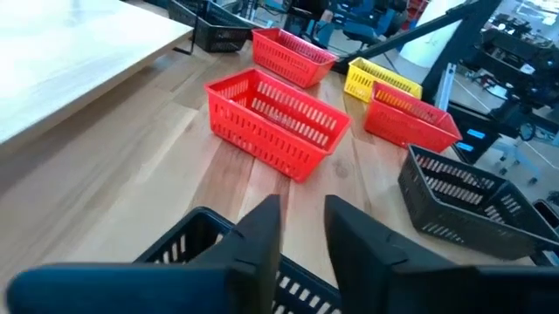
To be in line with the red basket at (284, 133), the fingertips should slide 0.3 inches left.
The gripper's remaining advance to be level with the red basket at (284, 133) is 7.2 inches.
